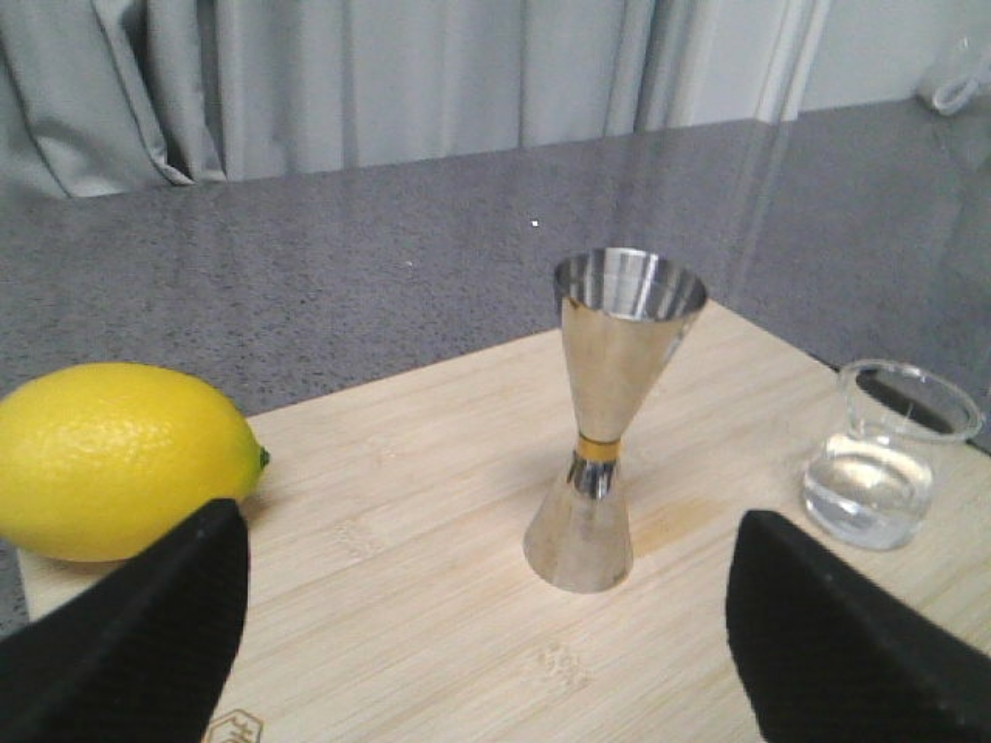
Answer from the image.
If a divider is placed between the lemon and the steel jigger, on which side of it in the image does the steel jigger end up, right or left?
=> right
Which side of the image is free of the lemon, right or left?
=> right
